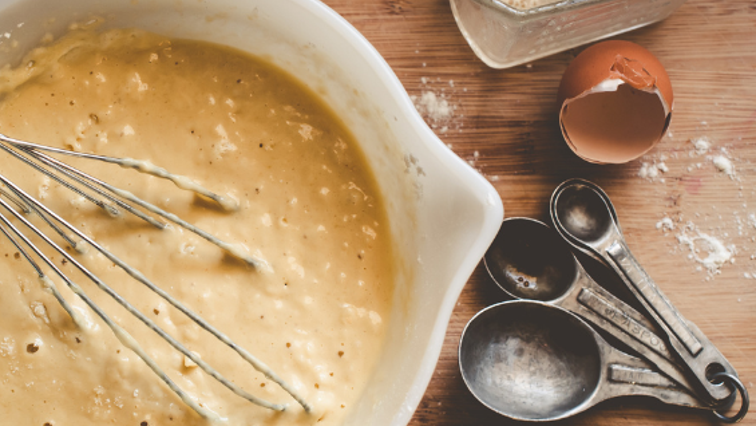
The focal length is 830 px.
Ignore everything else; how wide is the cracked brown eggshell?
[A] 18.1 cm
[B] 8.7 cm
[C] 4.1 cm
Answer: [C] 4.1 cm
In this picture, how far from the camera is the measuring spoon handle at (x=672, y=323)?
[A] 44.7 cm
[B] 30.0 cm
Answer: [B] 30.0 cm
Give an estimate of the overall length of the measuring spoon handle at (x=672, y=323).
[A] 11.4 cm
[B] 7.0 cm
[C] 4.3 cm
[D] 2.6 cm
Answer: [B] 7.0 cm
